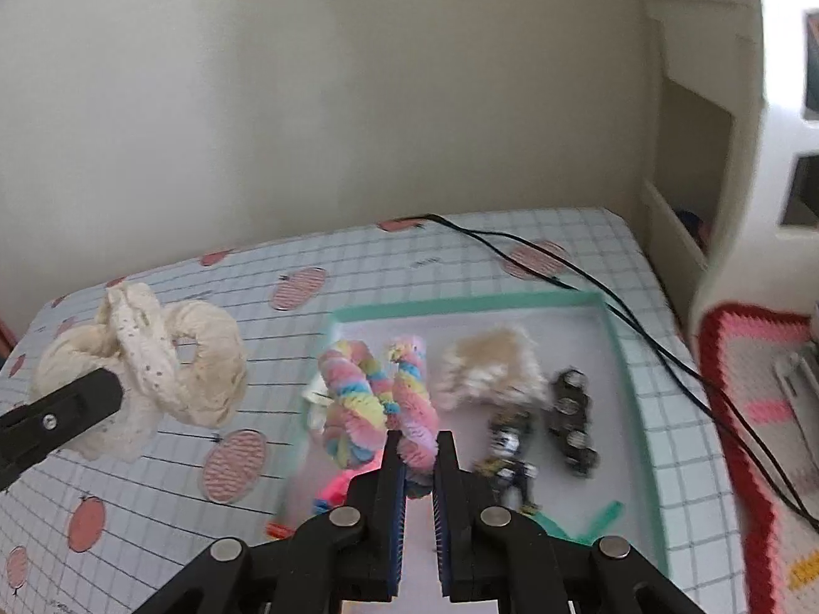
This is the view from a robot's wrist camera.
### The tray and the green clip: which of them is farther from the lens?
The tray

### Which object has the greater depth, the fluffy cream scrunchie at <488, 364> or the pastel rainbow twisted scrunchie at <376, 399>?
The fluffy cream scrunchie

### Find the true width of the fluffy cream scrunchie at <488, 364>.
About 2.8 inches

### Estimate, in the real 3D scene, the distance from the tray at <469, 303> to the fluffy cream scrunchie at <488, 364>.
About 3.1 inches

